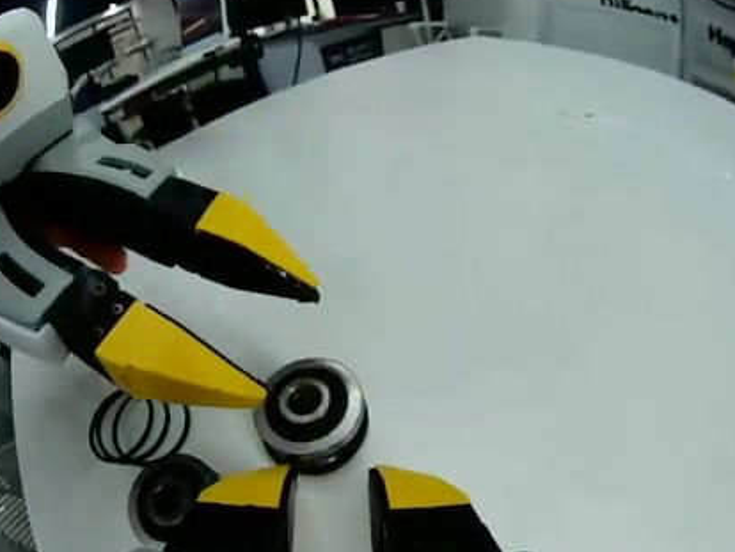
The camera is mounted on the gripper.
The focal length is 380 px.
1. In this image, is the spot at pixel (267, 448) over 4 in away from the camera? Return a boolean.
True
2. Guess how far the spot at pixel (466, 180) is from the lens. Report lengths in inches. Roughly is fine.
11
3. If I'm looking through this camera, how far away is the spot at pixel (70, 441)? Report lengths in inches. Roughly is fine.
5
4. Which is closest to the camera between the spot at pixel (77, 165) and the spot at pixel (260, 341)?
spot at pixel (77, 165)
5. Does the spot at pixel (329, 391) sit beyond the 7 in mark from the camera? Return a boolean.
False
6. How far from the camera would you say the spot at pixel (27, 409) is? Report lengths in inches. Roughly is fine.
6
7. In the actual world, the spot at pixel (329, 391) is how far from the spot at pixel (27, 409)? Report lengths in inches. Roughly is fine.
8
